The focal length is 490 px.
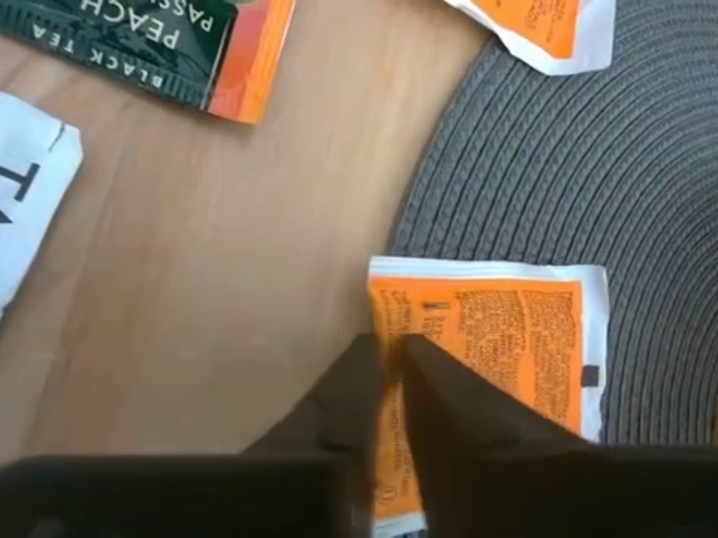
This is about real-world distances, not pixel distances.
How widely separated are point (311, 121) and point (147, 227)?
0.04m

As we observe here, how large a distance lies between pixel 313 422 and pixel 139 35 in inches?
3.16

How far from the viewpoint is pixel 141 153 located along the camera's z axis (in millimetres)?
94

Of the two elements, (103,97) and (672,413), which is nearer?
(103,97)

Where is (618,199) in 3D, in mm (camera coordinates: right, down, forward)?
(83, -22, 156)

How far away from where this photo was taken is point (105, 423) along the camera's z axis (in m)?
0.09

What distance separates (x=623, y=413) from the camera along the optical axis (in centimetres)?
15.1

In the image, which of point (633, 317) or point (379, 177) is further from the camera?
point (633, 317)

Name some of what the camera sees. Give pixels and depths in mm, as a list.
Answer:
- orange tea bag (501, 359): 123 mm

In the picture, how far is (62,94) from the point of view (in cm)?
8.8

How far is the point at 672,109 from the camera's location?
0.566ft

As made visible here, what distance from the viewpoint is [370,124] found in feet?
0.39

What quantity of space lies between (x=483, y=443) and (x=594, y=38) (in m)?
0.14

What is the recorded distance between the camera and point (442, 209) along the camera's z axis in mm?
124

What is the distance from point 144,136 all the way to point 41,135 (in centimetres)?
1.7

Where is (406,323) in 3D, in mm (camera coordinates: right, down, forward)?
(11, 12, 111)

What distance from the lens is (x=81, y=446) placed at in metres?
0.09

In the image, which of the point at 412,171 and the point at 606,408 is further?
the point at 606,408
